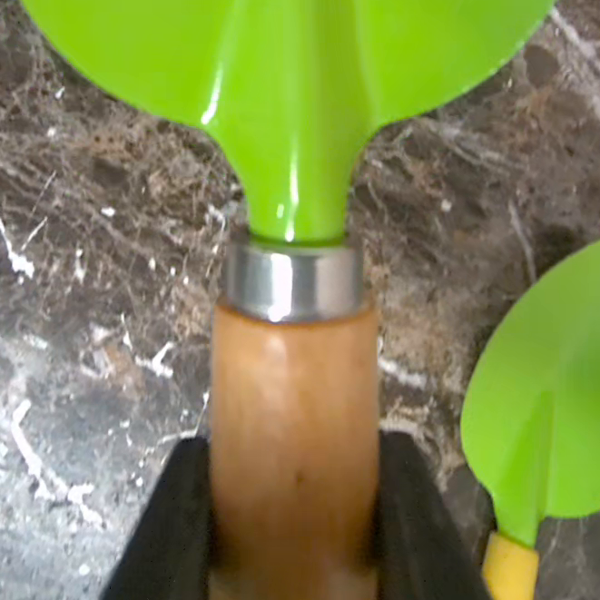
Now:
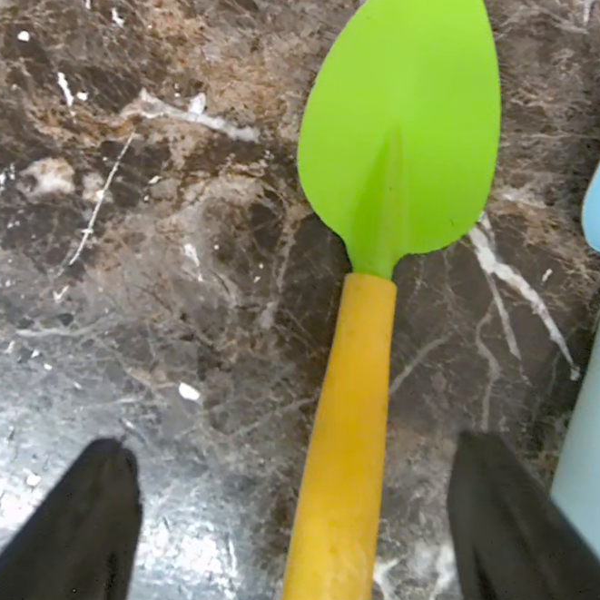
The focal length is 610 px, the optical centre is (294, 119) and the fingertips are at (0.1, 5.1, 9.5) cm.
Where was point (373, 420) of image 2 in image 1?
out of view
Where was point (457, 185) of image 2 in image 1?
out of view
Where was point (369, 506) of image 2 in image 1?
out of view
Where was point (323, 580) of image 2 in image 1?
out of view
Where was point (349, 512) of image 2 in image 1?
out of view
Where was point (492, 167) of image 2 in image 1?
out of view
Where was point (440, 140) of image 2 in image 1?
[591, 413]
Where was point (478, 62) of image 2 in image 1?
out of view
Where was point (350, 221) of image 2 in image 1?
[500, 481]
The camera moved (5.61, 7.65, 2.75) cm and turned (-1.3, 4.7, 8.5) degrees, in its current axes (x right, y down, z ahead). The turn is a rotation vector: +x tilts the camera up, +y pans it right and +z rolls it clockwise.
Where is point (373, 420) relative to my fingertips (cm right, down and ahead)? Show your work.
In image 1: out of view, so can't triangulate
Estimated depth ≈ 18.3 cm
Right of the camera ≈ 2.4 cm
Down from the camera ≈ 8.4 cm
From the fingertips = (right, down, depth) - fingertips = (2.4, 8.4, 18.3) - (0.1, 5.1, 9.5) = (2.3, 3.3, 8.8) cm
Would the fingertips close on that exact spot? no
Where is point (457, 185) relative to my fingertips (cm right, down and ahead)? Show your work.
In image 1: out of view, so can't triangulate
Estimated depth ≈ 21.7 cm
Right of the camera = (x - centre x) · depth / focal length = (457 - 294) · 21.7 / 610 = 5.8 cm
Down from the camera = (y - centre y) · depth / focal length = (185 - 119) · 21.7 / 610 = 2.3 cm
From the fingertips = (right, down, depth) - fingertips = (5.8, 2.3, 21.7) - (0.1, 5.1, 9.5) = (5.7, -2.8, 12.2) cm
Would the fingertips close on that exact spot? no
